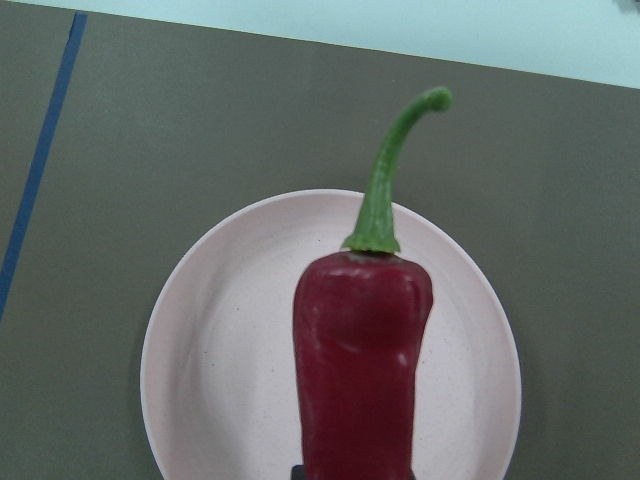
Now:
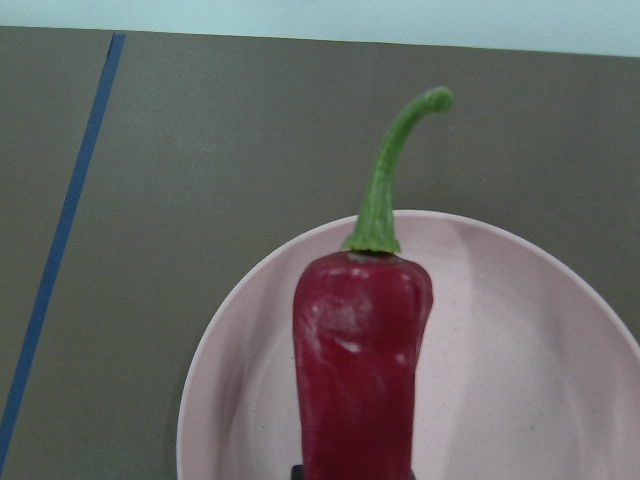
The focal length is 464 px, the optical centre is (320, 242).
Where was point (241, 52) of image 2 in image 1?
[197, 40]
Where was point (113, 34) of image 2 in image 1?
[75, 13]
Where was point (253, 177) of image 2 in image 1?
[206, 154]
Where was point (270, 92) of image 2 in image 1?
[223, 79]
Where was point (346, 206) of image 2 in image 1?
[286, 184]
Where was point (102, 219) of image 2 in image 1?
[67, 186]
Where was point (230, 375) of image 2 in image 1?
[185, 322]
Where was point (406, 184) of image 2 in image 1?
[337, 167]
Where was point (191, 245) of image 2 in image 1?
[150, 212]
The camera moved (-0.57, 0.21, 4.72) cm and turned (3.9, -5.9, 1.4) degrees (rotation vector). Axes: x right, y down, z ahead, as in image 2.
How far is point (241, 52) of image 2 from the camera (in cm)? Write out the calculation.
Same point in image 1: (197, 40)
Lens distortion: small
Without the rotation = (197, 40) rotated by (-3.9, 5.9, -1.4) degrees = (245, 83)
Parallax in y = 83 - 52 = 31 px
Pixels from centre = 83 - 242 = -159 px
Depth = (focal length · move down - pixels from centre · move ahead) / parallax = (464 · 0.21 - (-159) · 4.72) / 31 = (97.44 - (-750.48)) / 31 = 847.92 / 31 = 27.4 cm
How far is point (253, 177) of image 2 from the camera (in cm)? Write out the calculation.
Same point in image 1: (206, 154)
Lens distortion: small
Without the rotation = (206, 154) rotated by (-3.9, 5.9, -1.4) degrees = (255, 190)
Parallax in y = 190 - 177 = 13 px
Pixels from centre = 190 - 242 = -52 px
Depth = (focal length · move down - pixels from centre · move ahead) / parallax = (464 · 0.21 - (-52) · 4.72) / 13 = (97.44 - (-245.44)) / 13 = 342.88 / 13 = 26.4 cm
